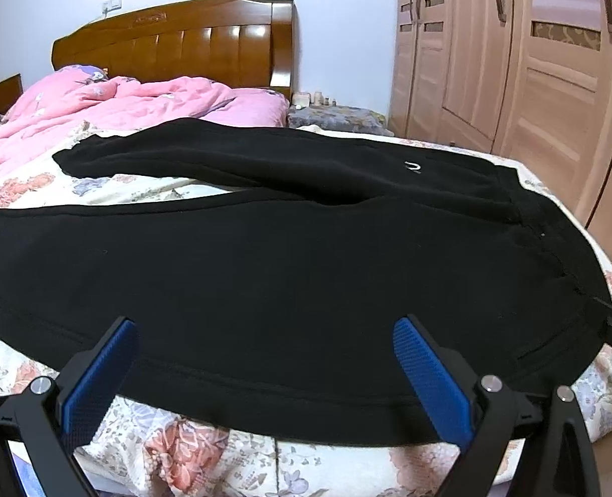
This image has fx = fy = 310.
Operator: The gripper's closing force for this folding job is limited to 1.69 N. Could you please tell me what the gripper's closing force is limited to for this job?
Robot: 1.69 N
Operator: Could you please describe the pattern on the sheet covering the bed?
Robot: The sheet has a floral pattern on a pale background.
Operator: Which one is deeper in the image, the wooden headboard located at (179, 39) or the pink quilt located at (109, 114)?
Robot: wooden headboard
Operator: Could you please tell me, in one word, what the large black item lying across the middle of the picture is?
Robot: Trousers
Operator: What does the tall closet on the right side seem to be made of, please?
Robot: Light brown wood
